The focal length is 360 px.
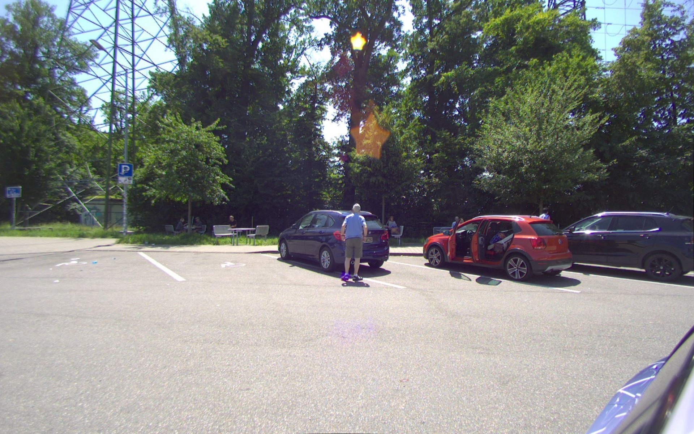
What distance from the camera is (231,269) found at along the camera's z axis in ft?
30.7

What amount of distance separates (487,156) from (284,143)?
16.9 meters

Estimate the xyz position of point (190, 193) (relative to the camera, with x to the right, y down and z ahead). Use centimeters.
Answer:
(-722, -88, 1710)

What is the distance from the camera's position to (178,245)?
15764mm

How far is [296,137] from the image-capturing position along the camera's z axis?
1070 inches

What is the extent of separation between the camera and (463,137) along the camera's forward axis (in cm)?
2645

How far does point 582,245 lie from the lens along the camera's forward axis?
9.71m

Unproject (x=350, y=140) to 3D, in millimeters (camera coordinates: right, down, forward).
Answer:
(697, -5770, 29946)

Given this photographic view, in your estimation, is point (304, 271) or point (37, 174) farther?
point (37, 174)

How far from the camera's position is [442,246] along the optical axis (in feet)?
33.4

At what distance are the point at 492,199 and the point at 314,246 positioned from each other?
17759 mm

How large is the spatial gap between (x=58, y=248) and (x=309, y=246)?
11.2 meters

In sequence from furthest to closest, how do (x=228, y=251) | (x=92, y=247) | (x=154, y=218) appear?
(x=154, y=218) > (x=92, y=247) > (x=228, y=251)

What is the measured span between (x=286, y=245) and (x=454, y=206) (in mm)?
16743

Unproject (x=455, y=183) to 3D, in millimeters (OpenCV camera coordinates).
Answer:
(8676, -2136, 27384)

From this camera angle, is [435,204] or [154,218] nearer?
[435,204]

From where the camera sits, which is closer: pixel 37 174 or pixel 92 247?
pixel 92 247

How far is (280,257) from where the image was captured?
11918 millimetres

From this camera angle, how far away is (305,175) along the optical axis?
27.7 metres

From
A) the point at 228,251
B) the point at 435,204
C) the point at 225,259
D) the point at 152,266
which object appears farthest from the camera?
the point at 435,204

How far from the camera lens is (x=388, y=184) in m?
18.7

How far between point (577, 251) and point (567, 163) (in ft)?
28.7

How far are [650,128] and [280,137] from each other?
25.0 metres
